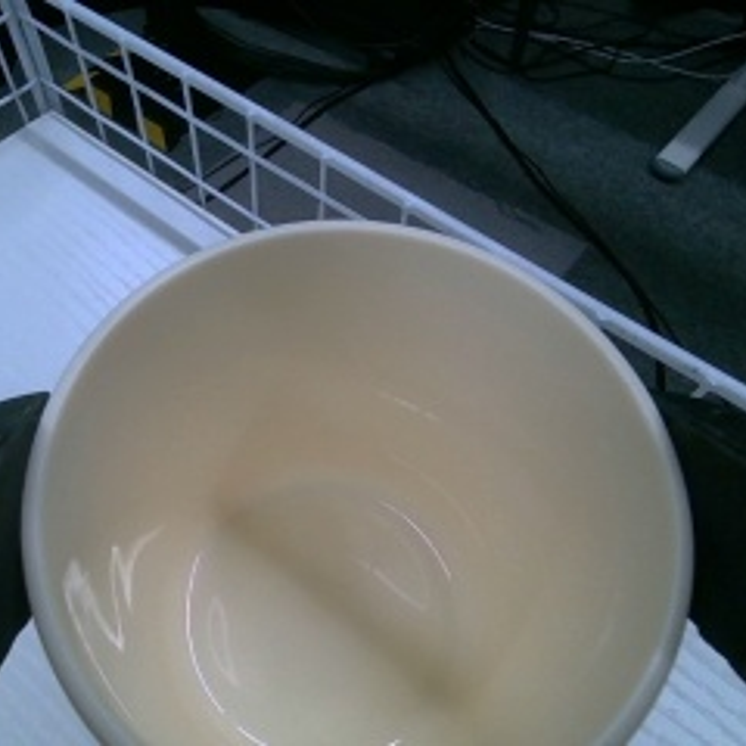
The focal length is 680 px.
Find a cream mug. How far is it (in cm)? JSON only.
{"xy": [355, 501], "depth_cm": 12.6}
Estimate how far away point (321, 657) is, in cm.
10.8
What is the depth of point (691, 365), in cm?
13.3
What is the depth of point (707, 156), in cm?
146.0
